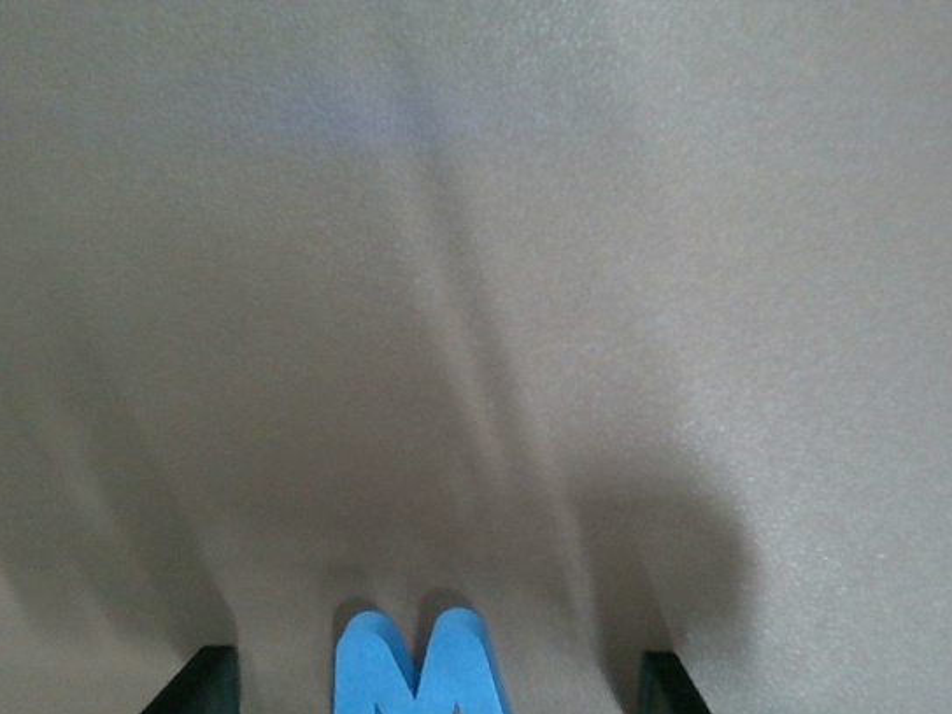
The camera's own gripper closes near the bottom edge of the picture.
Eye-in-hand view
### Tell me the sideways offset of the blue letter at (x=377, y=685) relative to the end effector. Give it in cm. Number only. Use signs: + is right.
-1.1

